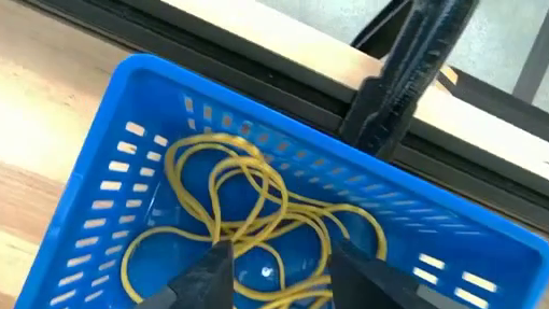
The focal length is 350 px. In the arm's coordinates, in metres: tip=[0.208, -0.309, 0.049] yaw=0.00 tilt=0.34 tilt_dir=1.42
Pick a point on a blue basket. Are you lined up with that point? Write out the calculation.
Blue basket: at (469, 253)
Where the gripper would land: (272, 233)
Gap right in the picture ≈ 0.079 m
Gap up in the picture ≈ -0.005 m
Picture right, in the arm's axes = (cos(yaw), sin(yaw)) = (cos(0.00), sin(0.00)) = (1.000, 0.000)
Picture up, in the arm's axes = (-sin(yaw), cos(yaw)) = (0.000, 1.000)
Move = gap right × picture right + gap up × picture up = 0.079 × (1.000, 0.000) + (-0.005) × (0.000, 1.000) = (0.079, -0.005) m
New position = tip + move = (0.208, -0.309) + (0.079, -0.005) = (0.287, -0.314) m
Length of the move = √(0.079² + (-0.005)²) = 0.079 m
Lined up (within 0.02 m)? 0.079 ≥ 0.02, so no
